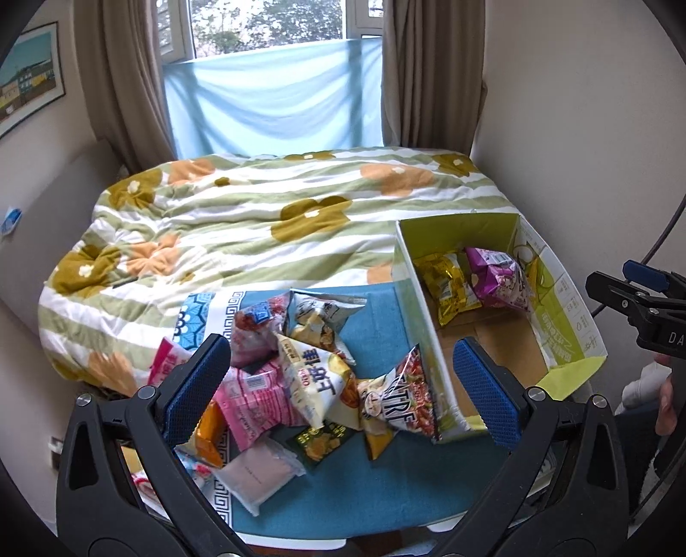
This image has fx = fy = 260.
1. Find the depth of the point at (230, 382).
The camera is 28.2 centimeters from the point at (230, 382).
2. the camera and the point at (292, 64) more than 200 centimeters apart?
No.
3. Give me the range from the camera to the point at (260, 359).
Roughly 33.3 centimeters.
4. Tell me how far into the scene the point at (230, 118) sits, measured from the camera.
The depth is 122.4 centimeters.
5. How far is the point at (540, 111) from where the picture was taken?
Roughly 69.0 centimeters from the viewpoint.
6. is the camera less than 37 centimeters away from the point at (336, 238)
No.
